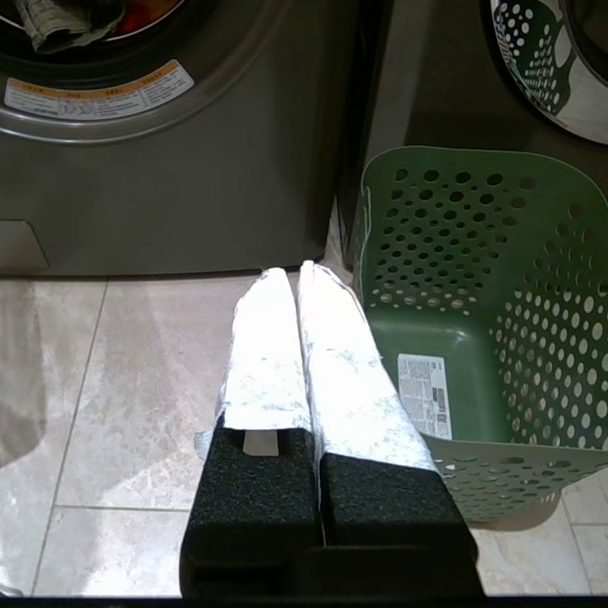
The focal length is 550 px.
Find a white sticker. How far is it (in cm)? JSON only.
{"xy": [72, 104], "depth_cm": 69.4}
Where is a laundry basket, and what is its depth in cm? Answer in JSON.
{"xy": [529, 366], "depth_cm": 72.1}
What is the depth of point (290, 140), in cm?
72.6
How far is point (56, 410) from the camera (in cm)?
78.7
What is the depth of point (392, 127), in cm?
70.8
